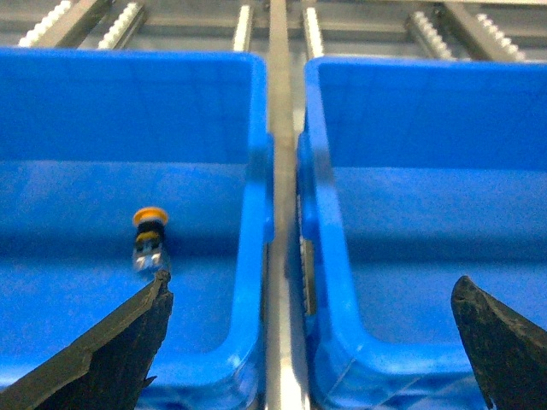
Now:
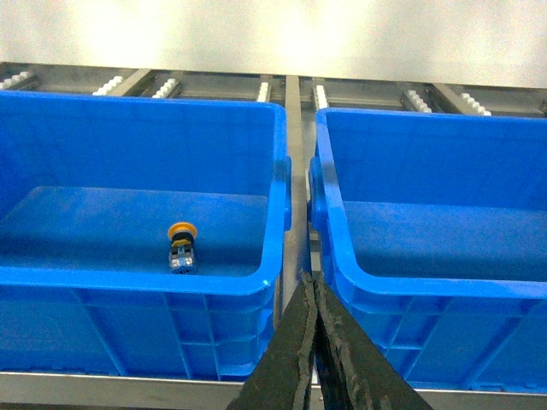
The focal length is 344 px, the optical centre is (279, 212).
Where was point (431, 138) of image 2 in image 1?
[449, 93]
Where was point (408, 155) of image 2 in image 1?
[418, 114]
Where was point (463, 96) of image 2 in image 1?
[479, 17]
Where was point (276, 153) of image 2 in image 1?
[253, 134]
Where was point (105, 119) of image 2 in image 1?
[32, 79]
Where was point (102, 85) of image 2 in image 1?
[46, 13]
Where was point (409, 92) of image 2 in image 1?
[416, 15]
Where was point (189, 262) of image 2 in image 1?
[157, 261]
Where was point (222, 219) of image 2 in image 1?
[196, 197]
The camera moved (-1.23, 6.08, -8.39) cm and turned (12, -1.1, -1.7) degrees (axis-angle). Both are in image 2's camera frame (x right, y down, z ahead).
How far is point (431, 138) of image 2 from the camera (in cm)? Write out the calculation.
Match in image 1: (449, 93)
Lens distortion: small
With the camera's turn undone = (449, 93) rotated by (-12, 1.1, 1.7) degrees = (451, 173)
Disparity in y = 173 - 138 = 35 px
Pixels from centre = 173 - 212 = -39 px
Depth = (focal length × move down - pixels from centre × move ahead) / disparity = (344 × 6.08 - (-39) × (-8.39)) / 35 = (2091.52 - 327.21) / 35 = 1764.31 / 35 = 50.4 cm
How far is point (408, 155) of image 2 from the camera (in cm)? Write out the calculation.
Match in image 1: (418, 114)
Lens distortion: small
With the camera's turn undone = (418, 114) rotated by (-12, 1.1, 1.7) degrees = (422, 192)
Disparity in y = 192 - 155 = 37 px
Pixels from centre = 192 - 212 = -20 px
Depth = (focal length × move down - pixels from centre × move ahead) / disparity = (344 × 6.08 - (-20) × (-8.39)) / 37 = (2091.52 - 167.8) / 37 = 1923.72 / 37 = 52.0 cm
